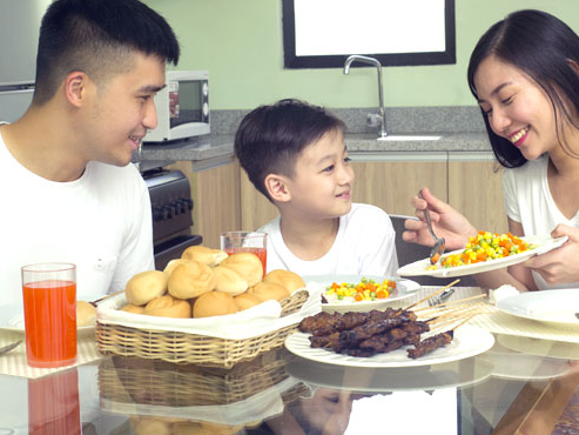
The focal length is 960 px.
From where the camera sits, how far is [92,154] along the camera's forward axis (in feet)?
5.97

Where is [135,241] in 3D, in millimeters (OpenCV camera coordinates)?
(-320, 50, 1985)

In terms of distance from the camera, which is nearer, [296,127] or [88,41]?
[88,41]

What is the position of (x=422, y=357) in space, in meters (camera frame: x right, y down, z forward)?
(0.17, 0.18, 1.22)

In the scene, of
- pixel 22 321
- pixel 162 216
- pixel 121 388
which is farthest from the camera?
pixel 162 216

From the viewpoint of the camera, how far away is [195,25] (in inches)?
190

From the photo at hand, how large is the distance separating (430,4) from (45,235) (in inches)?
127

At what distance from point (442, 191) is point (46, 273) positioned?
2.90 metres

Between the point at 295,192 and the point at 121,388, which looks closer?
the point at 121,388

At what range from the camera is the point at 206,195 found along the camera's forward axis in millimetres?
3904

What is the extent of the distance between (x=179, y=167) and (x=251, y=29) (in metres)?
1.22

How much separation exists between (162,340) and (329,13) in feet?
12.2

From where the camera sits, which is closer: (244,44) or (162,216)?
(162,216)

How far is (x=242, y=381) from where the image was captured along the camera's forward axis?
1.20 m

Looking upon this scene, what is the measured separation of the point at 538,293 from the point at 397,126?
305 centimetres

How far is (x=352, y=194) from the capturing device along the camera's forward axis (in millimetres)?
3996

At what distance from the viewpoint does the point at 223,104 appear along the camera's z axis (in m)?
4.83

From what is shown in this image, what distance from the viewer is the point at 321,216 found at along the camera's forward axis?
2.29 meters

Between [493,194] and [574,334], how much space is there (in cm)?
259

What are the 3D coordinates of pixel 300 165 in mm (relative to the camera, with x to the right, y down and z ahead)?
(25, -126, 2316)

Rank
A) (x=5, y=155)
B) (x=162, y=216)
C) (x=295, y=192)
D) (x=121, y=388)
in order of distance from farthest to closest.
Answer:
1. (x=162, y=216)
2. (x=295, y=192)
3. (x=5, y=155)
4. (x=121, y=388)

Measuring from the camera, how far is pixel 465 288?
1767 millimetres

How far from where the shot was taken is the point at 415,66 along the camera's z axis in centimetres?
457
